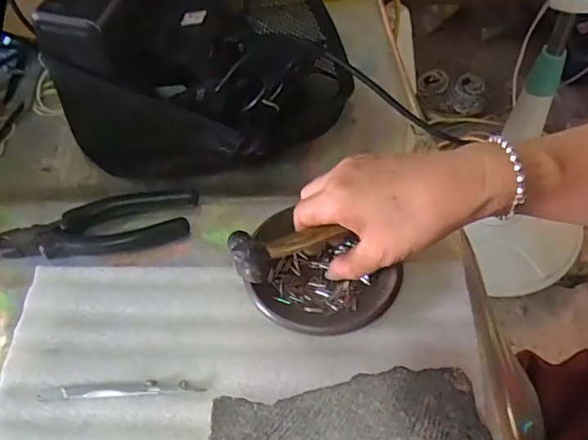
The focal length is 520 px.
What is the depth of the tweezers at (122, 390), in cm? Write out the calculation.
Edge pixels: (37, 395), (204, 386)
Real size across the line of sight ≈ 11.0 cm
Size in the image = √((204 - 37)² + (395 - 386)²) = 167 px
Depth = focal length · real size / size in the image = 520 · 11.0 / 167 = 34.3 cm
